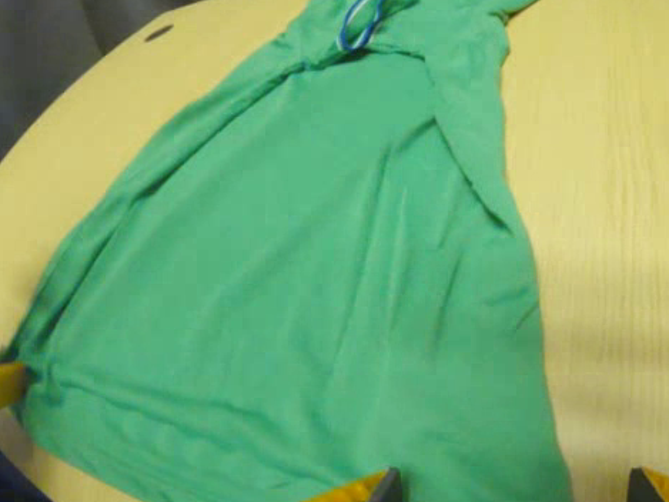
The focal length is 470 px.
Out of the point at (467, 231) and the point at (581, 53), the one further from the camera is the point at (581, 53).
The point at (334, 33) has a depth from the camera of 37.7 cm.
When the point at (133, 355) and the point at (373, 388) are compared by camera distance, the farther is the point at (133, 355).
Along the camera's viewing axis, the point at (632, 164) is 21.3 cm out.
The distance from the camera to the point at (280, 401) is 19.6 cm.
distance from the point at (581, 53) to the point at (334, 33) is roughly 21.5 cm
